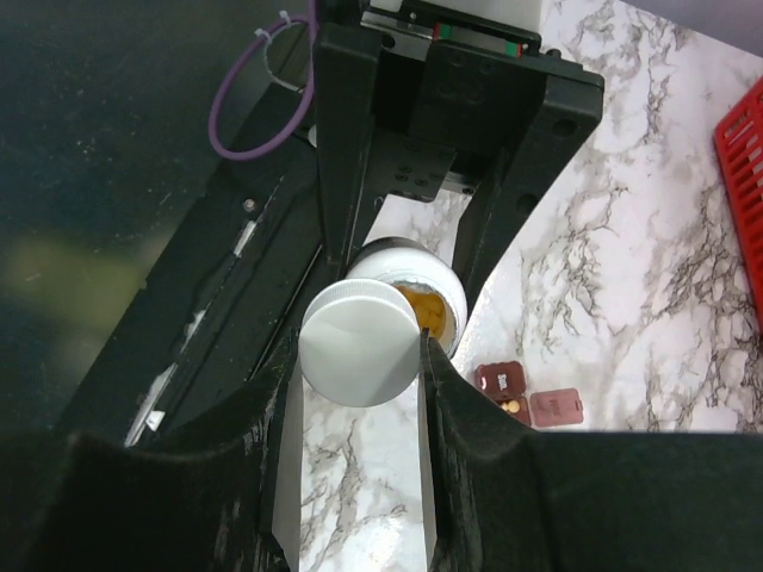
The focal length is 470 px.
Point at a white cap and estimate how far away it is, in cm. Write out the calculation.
Location: (359, 336)
Edge pixels: (359, 279), (359, 405)
Size in the image = 405 - 279 = 126 px
Real size: about 4.0 cm
Depth = focal length * real size / size in the image = 470 * 4.0 / 126 = 14.9 cm
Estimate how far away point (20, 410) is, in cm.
37.6
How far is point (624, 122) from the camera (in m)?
0.506
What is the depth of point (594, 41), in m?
0.536
